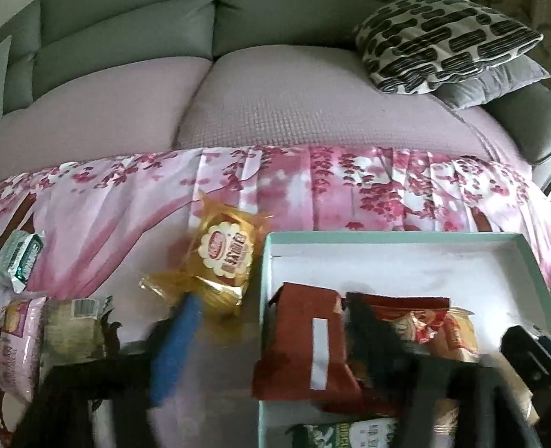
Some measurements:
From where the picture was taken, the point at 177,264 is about 20.6 centimetres away.
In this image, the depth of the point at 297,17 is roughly 62.4 centimetres.
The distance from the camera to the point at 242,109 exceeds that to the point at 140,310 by 20.1 centimetres.
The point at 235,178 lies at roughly 27.4 centimetres from the camera.
